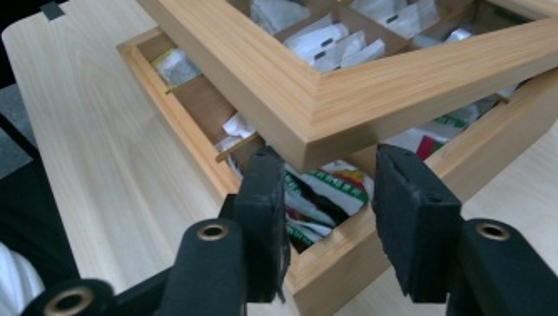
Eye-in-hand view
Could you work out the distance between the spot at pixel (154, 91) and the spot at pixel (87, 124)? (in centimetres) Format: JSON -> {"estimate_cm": 13.9}
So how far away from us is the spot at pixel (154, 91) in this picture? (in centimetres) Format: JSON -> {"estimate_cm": 23.5}
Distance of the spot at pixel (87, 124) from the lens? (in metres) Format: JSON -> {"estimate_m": 0.338}
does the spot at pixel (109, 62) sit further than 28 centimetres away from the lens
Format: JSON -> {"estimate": true}
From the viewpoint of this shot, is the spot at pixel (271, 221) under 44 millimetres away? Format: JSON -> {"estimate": false}
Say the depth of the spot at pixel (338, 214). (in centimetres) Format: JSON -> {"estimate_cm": 15.9}
